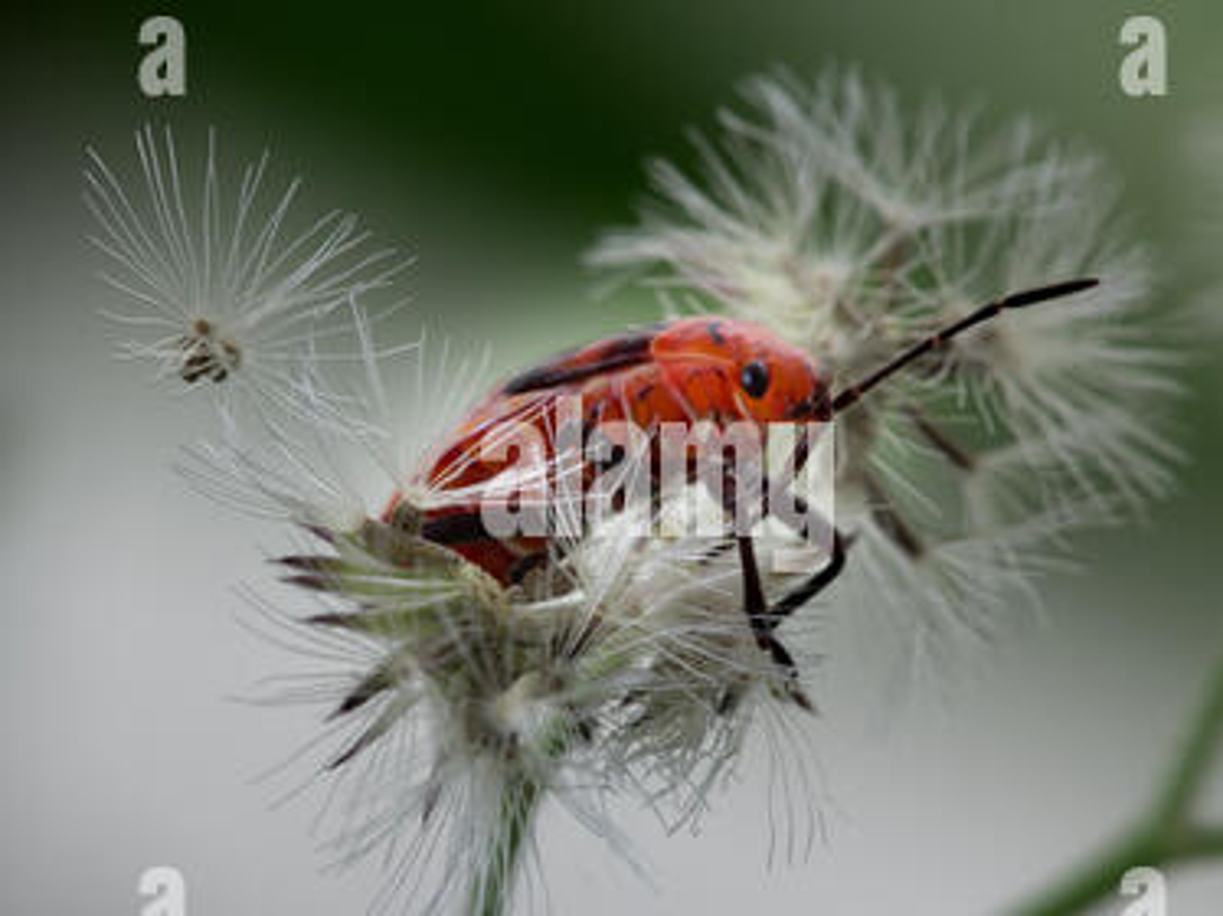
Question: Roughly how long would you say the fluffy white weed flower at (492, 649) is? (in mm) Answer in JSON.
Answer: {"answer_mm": 15}

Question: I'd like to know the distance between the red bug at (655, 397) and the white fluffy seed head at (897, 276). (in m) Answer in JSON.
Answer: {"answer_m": 0.011}

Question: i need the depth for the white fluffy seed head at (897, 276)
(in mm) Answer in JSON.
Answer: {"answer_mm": 77}

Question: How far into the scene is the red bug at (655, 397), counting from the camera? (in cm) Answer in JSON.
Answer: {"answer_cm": 6.8}

